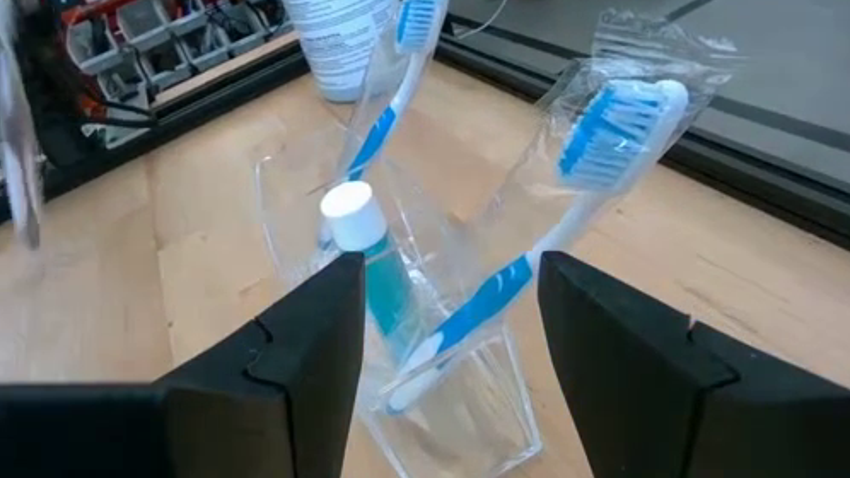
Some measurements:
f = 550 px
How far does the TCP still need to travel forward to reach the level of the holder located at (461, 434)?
About 7.9 cm.

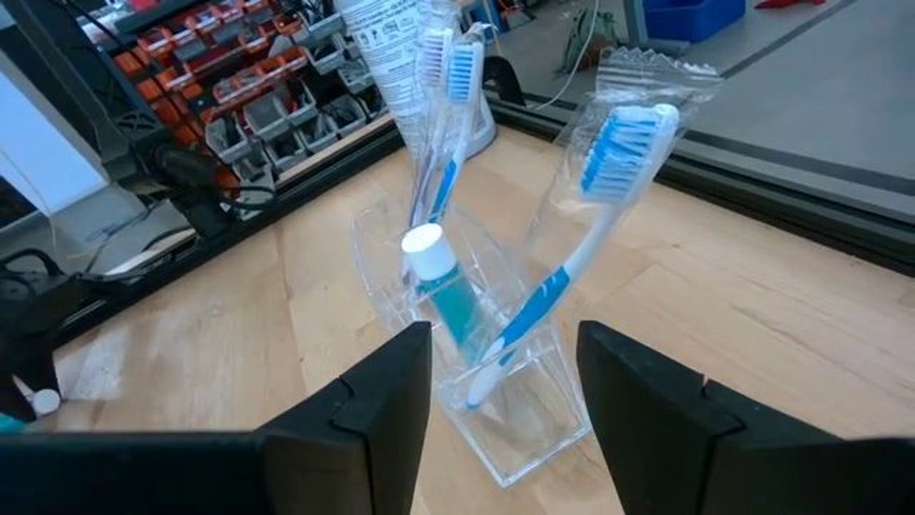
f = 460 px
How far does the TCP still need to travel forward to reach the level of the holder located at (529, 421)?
About 9.8 cm.

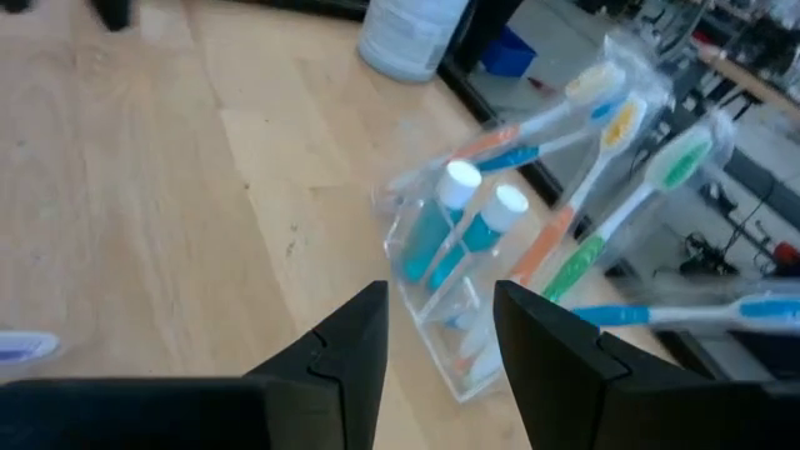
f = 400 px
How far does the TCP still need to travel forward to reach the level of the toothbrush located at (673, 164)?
About 8.1 cm.

